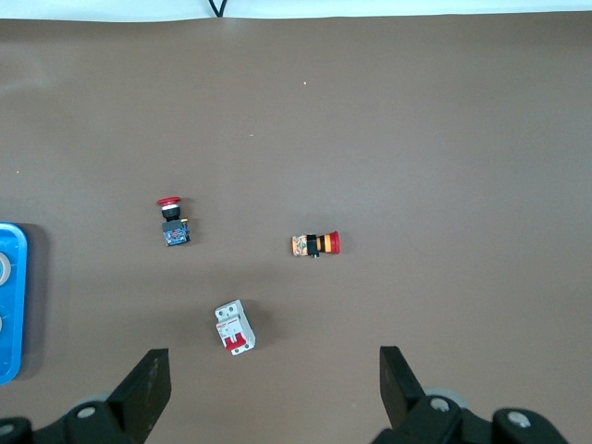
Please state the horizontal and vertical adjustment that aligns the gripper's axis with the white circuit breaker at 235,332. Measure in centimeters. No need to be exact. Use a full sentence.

The gripper should go 8 centimeters to the left and 15 centimeters down.

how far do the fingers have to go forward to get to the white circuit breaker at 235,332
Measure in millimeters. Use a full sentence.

Measured along the approach axis, the fingertips are short of the white circuit breaker at 235,332 by 366 millimeters.

